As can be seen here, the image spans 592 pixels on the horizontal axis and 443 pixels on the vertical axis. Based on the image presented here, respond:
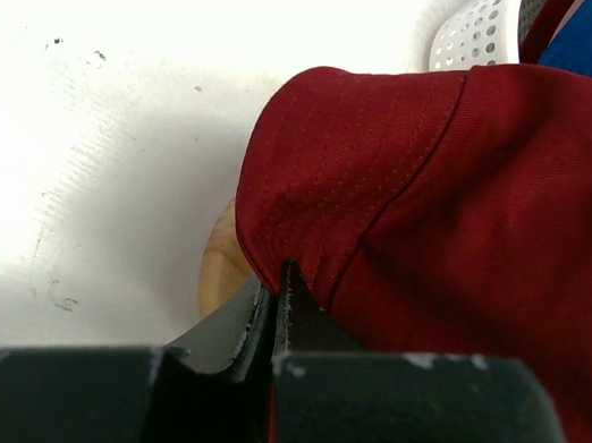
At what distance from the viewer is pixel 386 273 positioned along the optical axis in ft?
0.503

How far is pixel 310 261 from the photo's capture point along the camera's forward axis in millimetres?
148

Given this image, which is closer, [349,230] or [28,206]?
[349,230]

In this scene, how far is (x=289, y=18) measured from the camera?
0.927ft

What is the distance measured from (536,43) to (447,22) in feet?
0.387

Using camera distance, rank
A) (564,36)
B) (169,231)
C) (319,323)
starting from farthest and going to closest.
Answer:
(564,36) → (169,231) → (319,323)

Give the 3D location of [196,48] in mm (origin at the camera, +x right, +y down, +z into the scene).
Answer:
(-55, -96, 246)

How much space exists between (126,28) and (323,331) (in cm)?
20.3

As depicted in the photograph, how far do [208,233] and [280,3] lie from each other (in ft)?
0.498

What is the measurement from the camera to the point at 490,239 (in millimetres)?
145

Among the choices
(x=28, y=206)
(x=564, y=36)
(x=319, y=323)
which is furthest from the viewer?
(x=564, y=36)

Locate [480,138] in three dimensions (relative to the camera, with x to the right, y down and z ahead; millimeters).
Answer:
(63, -28, 150)

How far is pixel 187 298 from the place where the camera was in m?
0.247

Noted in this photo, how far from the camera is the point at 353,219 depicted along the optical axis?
0.496 ft

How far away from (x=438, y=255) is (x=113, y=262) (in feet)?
0.518

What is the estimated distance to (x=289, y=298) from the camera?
0.105 m

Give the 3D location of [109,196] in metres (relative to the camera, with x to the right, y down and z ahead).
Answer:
(-0.093, -0.012, 0.221)

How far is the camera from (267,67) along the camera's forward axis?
0.898 feet

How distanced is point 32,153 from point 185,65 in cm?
9.1

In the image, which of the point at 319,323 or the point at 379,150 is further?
the point at 379,150

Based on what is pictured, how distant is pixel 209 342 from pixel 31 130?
6.73 inches

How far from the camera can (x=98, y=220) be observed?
218 millimetres
